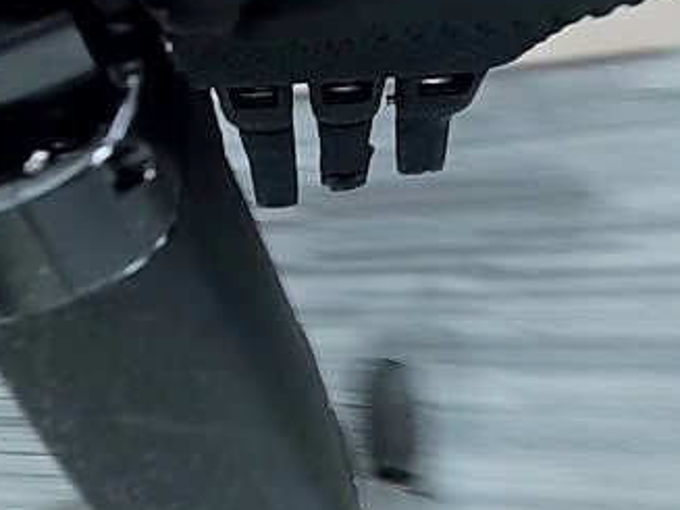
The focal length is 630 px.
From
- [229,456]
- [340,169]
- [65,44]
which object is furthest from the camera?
[340,169]

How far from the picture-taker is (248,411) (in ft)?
0.253

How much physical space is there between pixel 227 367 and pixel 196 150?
2.6 centimetres

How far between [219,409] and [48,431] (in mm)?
21

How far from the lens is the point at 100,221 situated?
5.9 cm

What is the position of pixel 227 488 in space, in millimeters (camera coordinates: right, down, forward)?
(-15, 31, 82)

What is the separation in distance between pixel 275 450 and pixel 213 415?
11 mm

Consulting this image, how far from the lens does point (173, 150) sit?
63 millimetres

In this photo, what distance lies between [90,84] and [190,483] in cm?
5.2

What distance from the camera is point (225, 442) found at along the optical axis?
7.8cm

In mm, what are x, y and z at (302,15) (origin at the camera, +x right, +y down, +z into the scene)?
(-4, -24, 61)

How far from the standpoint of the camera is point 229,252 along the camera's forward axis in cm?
7.1

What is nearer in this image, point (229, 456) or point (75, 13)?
point (75, 13)

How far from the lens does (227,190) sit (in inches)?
2.81

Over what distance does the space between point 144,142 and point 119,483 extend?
46 mm

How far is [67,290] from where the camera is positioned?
0.062 metres

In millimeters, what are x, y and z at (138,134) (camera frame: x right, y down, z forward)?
(-19, -12, 58)

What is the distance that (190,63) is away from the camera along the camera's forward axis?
2.66 inches

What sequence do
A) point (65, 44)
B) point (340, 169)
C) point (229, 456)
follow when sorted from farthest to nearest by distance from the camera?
point (340, 169), point (229, 456), point (65, 44)

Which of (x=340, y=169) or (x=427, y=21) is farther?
(x=340, y=169)

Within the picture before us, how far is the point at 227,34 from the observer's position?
0.063m

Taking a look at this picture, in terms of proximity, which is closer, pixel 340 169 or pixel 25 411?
pixel 25 411

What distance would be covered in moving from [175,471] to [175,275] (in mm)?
29
